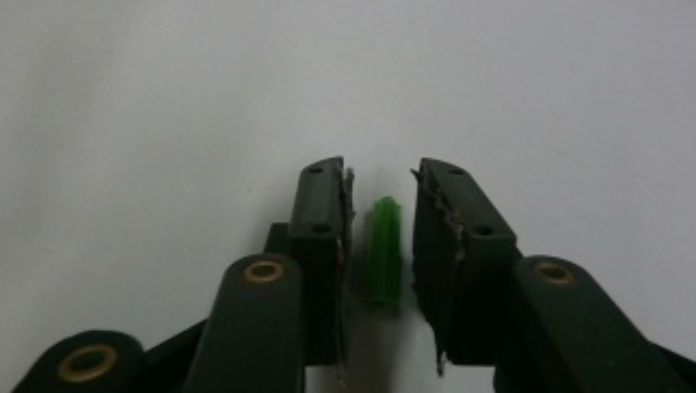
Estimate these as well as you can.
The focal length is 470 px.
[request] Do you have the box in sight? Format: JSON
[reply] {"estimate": false}
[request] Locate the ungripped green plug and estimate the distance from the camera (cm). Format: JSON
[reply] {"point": [381, 249], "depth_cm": 10.3}
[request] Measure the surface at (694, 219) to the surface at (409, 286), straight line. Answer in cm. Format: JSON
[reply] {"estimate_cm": 8.7}
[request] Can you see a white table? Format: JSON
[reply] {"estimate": true}
